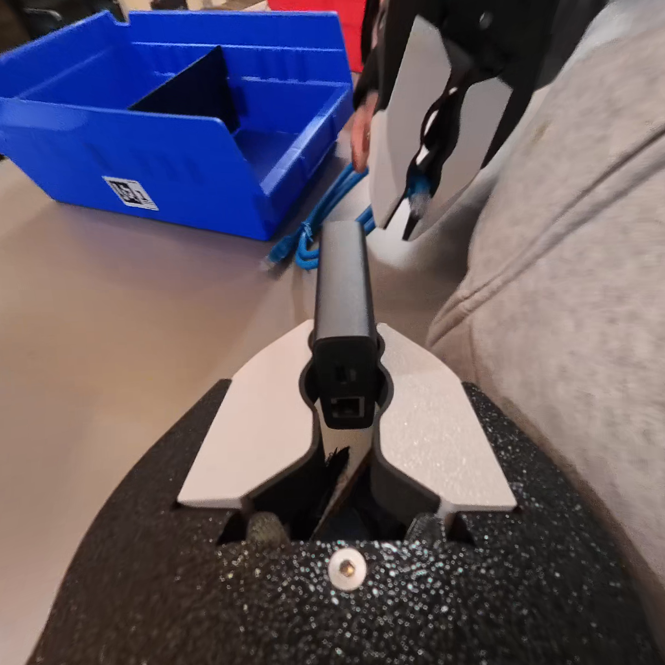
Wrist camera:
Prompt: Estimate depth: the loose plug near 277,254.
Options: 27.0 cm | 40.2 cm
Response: 27.0 cm

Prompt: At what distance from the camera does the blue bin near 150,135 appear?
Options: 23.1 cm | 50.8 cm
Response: 23.1 cm

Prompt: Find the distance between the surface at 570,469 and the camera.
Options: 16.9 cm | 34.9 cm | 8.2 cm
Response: 8.2 cm

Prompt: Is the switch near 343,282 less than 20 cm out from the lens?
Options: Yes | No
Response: Yes

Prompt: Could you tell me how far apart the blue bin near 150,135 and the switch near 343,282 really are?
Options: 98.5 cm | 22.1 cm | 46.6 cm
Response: 22.1 cm

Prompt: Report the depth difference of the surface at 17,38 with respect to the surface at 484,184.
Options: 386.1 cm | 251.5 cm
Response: 251.5 cm

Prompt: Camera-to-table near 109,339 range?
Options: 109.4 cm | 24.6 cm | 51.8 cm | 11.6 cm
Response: 24.6 cm

